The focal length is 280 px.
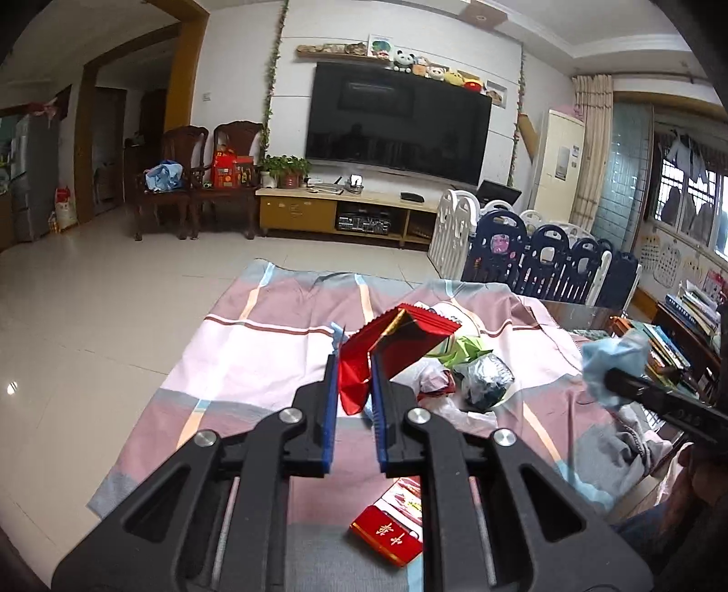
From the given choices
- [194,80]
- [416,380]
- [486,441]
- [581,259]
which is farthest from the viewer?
[194,80]

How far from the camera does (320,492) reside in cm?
19.5

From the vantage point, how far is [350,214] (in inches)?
86.33

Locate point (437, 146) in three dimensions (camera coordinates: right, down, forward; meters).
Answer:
(0.773, -1.350, 2.248)

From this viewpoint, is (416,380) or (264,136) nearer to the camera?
(416,380)

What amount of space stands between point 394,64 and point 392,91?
0.917ft

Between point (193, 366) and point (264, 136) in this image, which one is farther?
point (264, 136)

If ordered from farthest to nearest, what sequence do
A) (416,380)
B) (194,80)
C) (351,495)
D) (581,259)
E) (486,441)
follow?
(194,80) → (581,259) → (416,380) → (351,495) → (486,441)

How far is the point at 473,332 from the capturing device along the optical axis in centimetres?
36.1

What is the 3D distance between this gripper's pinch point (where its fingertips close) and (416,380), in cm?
17.0

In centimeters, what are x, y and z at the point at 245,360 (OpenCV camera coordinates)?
(-13.6, 8.5, 33.0)

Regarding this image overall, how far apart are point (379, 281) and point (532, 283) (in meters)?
1.44

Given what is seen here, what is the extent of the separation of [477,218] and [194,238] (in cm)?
214.4

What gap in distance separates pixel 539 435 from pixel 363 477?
0.730 ft

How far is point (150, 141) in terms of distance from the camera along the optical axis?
2839 mm

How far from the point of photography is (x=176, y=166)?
194.9 centimetres

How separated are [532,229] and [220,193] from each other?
7.343 ft

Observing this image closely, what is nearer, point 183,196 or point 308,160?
point 183,196

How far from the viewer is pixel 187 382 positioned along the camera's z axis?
274mm

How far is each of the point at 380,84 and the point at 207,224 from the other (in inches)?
81.17

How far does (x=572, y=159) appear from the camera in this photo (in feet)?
5.92

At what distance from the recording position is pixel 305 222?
2.15m

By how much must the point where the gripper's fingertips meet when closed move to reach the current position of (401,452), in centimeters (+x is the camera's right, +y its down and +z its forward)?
(1.3, 0.8, -6.5)

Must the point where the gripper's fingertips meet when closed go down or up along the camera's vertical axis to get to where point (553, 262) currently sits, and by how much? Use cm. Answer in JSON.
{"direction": "up", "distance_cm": 22.7}

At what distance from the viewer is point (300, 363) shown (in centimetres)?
34.2

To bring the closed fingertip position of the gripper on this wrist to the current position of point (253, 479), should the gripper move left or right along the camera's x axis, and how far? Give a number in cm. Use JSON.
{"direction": "left", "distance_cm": 2.2}

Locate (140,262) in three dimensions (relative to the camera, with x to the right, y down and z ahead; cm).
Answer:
(-157.7, -23.0, 163.3)
